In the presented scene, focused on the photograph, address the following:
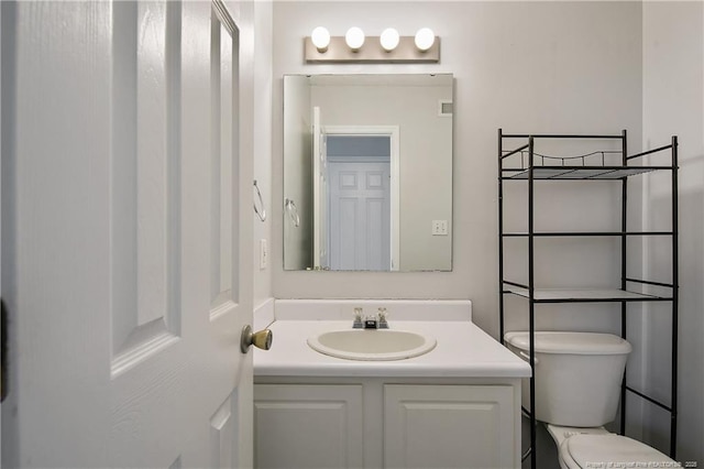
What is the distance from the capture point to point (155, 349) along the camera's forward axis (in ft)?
1.46

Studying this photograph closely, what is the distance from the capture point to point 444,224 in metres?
1.66

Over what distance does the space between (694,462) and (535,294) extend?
2.61ft

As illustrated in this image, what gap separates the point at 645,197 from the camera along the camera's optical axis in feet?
5.39

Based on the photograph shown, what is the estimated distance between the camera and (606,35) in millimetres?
1659

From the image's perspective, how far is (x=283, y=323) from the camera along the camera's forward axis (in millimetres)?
1595

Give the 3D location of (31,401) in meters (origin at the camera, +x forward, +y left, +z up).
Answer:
(0.27, 0.23, -0.12)

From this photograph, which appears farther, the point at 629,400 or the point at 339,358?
the point at 629,400

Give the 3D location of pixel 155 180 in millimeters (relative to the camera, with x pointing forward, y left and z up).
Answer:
(444, 232, 64)

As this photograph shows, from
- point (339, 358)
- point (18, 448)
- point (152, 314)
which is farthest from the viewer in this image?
point (339, 358)

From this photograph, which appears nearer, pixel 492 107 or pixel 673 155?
pixel 673 155

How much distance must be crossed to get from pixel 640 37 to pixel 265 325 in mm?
2034

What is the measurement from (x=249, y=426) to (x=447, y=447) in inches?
23.8

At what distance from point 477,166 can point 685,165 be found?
76 centimetres

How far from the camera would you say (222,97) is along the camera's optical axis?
2.18 ft

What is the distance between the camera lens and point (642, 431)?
165 centimetres

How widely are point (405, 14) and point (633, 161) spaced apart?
3.94 feet

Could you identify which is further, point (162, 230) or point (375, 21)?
point (375, 21)

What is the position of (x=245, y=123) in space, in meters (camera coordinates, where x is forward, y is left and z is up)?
(0.78, 0.22, 0.23)

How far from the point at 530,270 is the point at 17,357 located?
1371mm

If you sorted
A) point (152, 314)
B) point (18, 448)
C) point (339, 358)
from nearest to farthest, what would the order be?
point (18, 448)
point (152, 314)
point (339, 358)

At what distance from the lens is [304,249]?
5.54 feet

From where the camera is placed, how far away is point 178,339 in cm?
50
